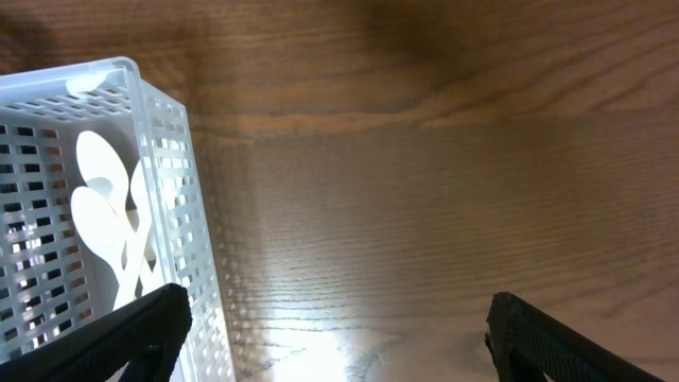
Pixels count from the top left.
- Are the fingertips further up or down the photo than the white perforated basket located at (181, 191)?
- down
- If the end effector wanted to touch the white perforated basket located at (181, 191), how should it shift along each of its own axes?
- 4.4 in left; 1.3 in down; 5.9 in forward
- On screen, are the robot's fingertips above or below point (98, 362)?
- above
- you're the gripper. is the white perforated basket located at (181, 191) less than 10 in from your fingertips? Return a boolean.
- true
